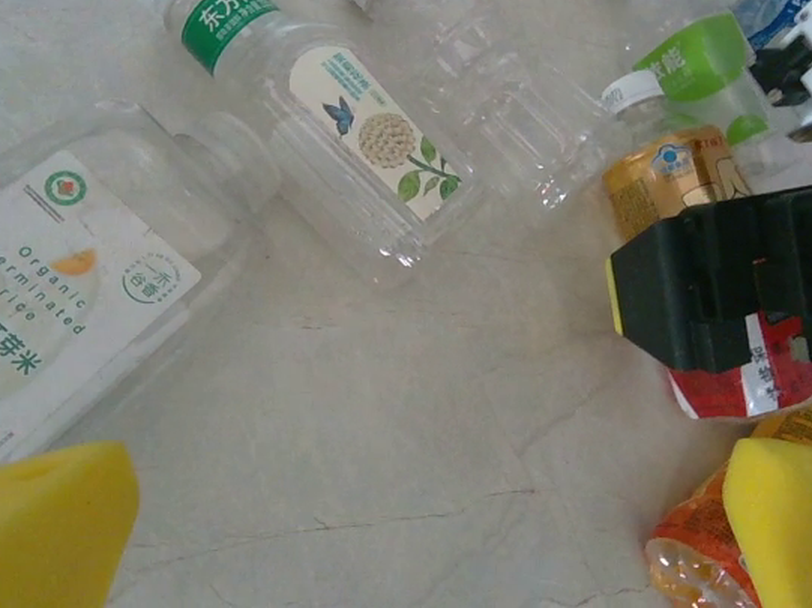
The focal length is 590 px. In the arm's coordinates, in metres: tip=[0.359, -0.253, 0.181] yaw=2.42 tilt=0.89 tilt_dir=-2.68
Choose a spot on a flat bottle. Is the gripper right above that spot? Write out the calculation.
Flat bottle: pixel (57, 278)
Where the gripper would land: (255, 468)
Gap right in the image: about -0.072 m
Gap up in the image: about 0.053 m
Image right, in the arm's axes = (cos(yaw), sin(yaw)) = (cos(2.42), sin(2.42)) = (-0.751, 0.661)
Image up, in the arm's axes = (-sin(yaw), cos(yaw)) = (-0.661, -0.751)
Move = gap right * image right + gap up * image up = -0.072 * (-0.751, 0.661) + 0.053 * (-0.661, -0.751) = (0.019, -0.087) m
Target = tip + move = (0.359, -0.253) + (0.019, -0.087) = (0.378, -0.340) m
Length of the move = sqrt(0.019^2 + (-0.087)^2) = 0.089 m
Lined up (within 0.02 m)? 0.089 >= 0.02, so no
